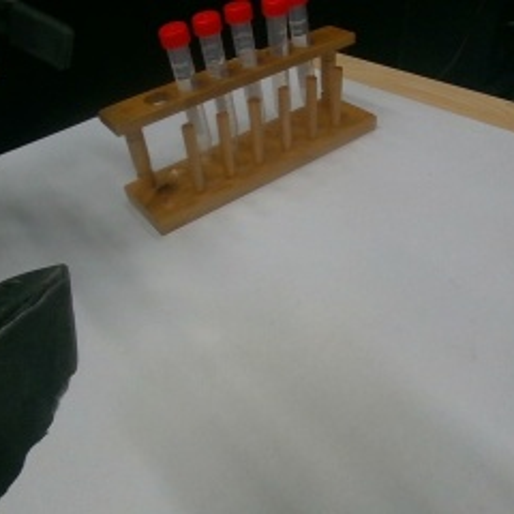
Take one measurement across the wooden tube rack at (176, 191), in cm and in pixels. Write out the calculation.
Physical span ~ 20.0 cm
Opposite edges: (136, 169), (341, 93)
Span in the image = sqrt((341 - 136)**2 + (169 - 93)**2) = 219 px
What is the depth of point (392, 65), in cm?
148.9
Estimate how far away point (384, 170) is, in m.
0.405
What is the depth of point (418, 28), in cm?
141.5
